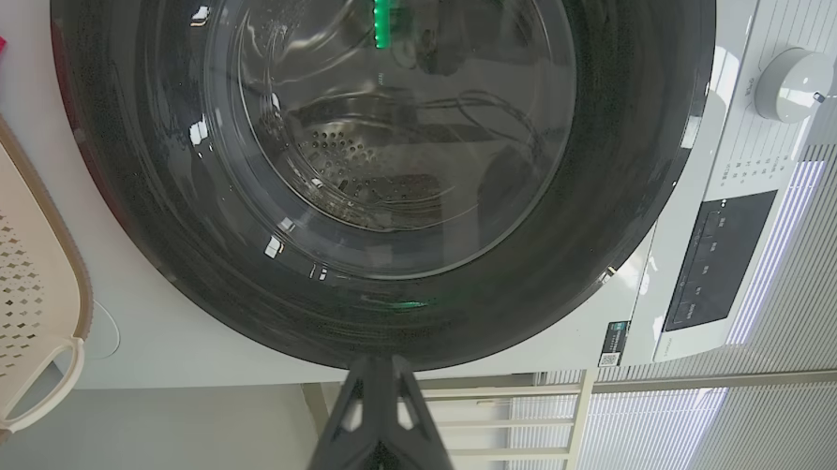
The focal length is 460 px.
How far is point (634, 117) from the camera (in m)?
0.34
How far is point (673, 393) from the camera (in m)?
1.74
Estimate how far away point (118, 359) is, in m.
0.54
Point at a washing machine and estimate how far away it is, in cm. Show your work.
Pixel: (441, 162)
Endpoints: (91, 175), (795, 175)
Size in pixels = 795 - 91 = 704 px
Actual size ≈ 60.4 cm
Depth = focal length · actual size / size in pixels = 460 · 60.4 / 704 = 39.5 cm
